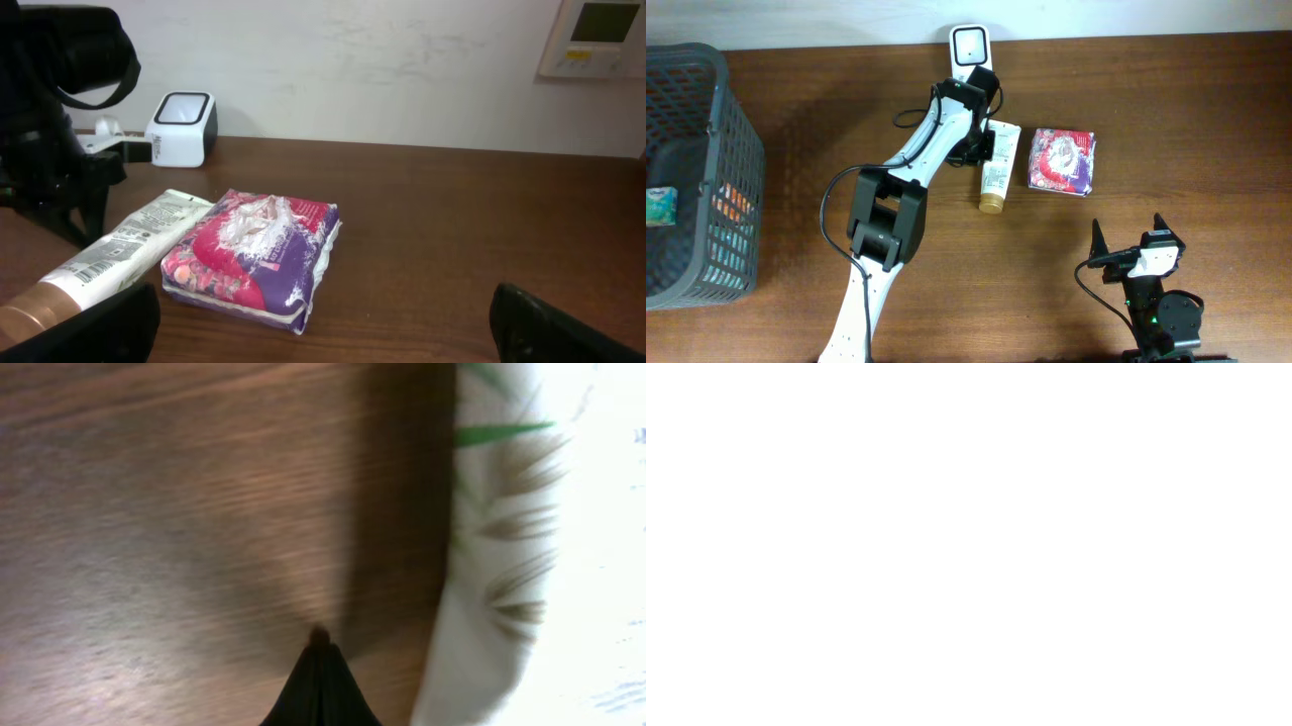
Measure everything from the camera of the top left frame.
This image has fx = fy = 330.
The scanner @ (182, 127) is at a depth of 0.500 meters.
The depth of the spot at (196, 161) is 0.515 meters.
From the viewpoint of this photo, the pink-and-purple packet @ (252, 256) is 0.265 meters away.
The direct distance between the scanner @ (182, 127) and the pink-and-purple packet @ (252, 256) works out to 0.317 meters.
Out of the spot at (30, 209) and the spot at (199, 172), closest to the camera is the spot at (30, 209).
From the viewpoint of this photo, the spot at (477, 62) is 0.552 meters away.
